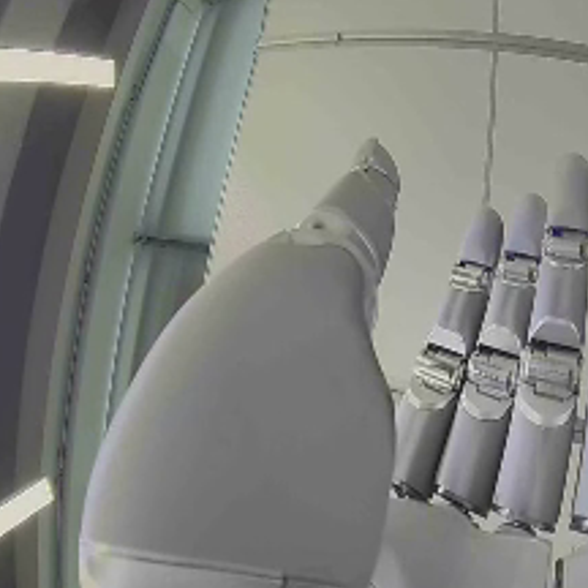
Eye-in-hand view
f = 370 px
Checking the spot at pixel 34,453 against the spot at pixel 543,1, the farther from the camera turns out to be the spot at pixel 34,453.
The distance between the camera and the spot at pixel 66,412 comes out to 1.546 m.
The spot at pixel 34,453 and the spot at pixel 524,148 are 2.126 m apart.
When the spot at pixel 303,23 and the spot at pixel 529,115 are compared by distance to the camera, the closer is the spot at pixel 529,115.
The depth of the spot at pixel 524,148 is 0.738 m.
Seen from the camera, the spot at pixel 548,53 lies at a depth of 0.710 m.
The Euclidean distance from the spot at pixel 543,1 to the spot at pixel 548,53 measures 0.134 m.
